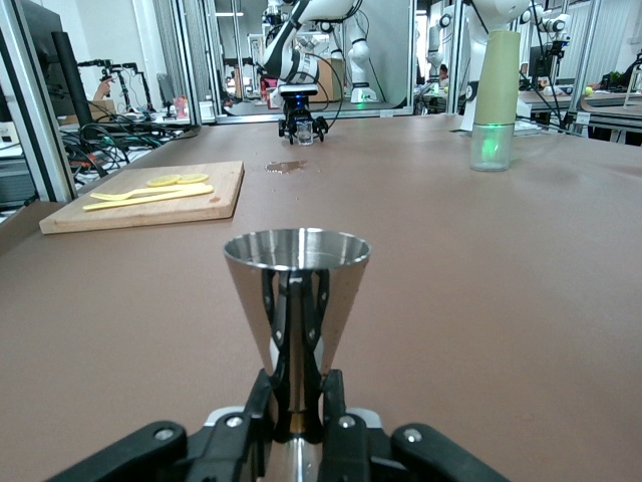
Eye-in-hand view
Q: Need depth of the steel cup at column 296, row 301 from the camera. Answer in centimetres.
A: about 11.2 centimetres
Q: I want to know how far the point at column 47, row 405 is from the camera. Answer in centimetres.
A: about 22.1 centimetres
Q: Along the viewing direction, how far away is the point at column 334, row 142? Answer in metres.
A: about 1.147 metres
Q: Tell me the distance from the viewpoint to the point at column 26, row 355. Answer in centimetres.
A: about 26.5 centimetres
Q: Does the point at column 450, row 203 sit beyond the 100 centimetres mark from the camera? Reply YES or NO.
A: NO
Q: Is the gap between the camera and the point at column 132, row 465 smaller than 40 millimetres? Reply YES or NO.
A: NO
